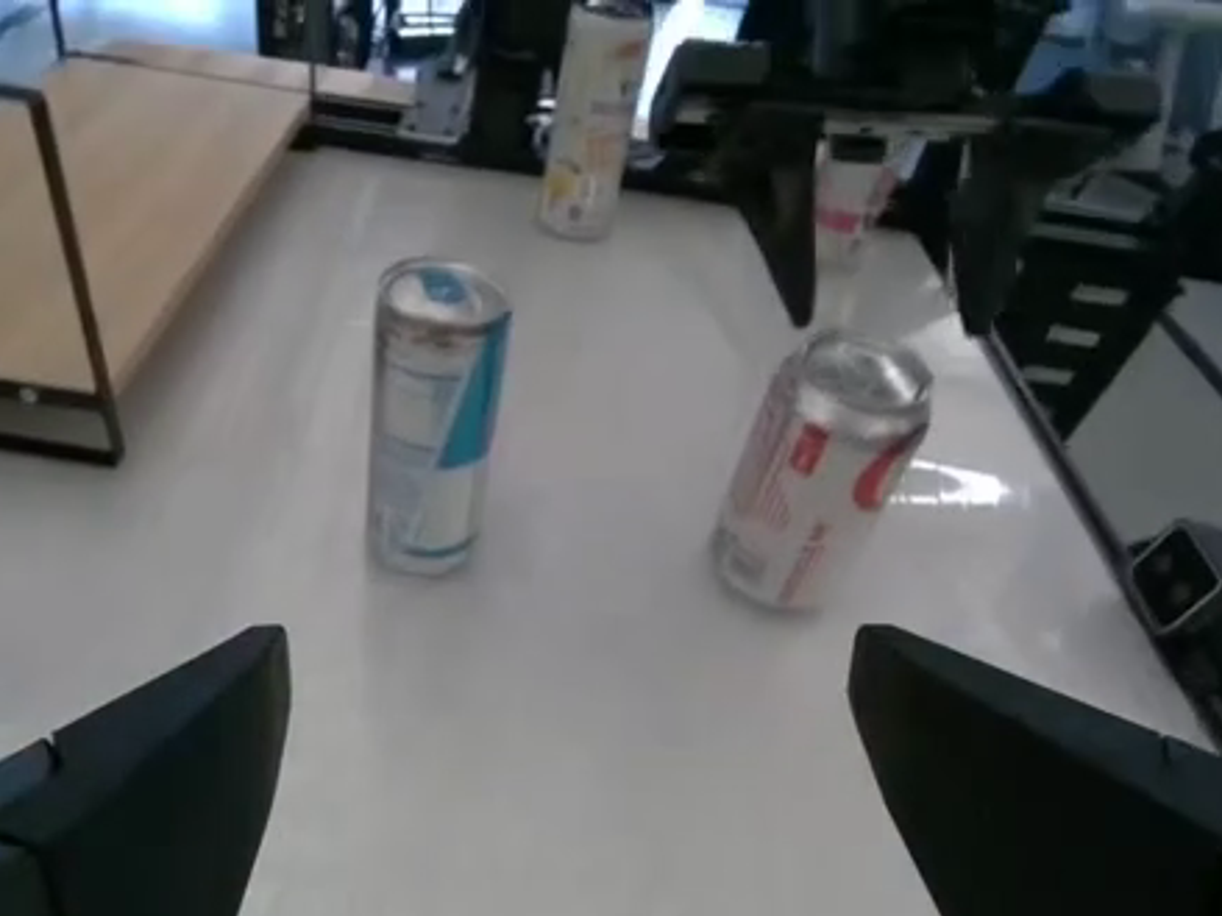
The width across the round metal can at 836,432 works out to 2.5 inches.
The real-world length of the round metal can at 836,432 comes to approximately 5.2 inches.
